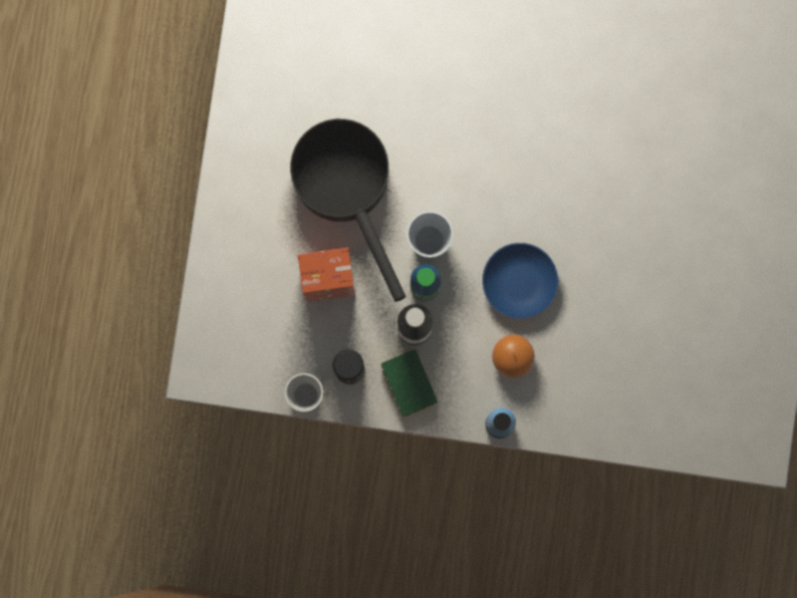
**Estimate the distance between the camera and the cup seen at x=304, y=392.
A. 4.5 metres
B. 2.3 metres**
A

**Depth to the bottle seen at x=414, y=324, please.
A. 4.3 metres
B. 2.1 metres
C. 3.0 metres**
A

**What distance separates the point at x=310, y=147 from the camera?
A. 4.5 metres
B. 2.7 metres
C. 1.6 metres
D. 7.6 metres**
A

